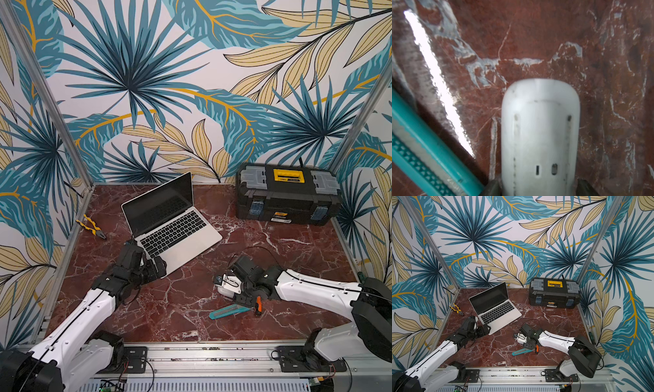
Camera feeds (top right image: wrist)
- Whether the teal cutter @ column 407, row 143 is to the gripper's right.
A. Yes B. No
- B.
